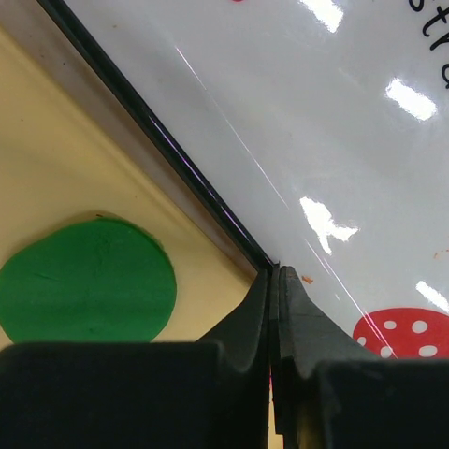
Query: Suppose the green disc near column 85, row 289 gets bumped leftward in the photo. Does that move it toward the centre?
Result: No
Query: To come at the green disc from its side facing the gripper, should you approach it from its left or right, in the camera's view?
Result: Right
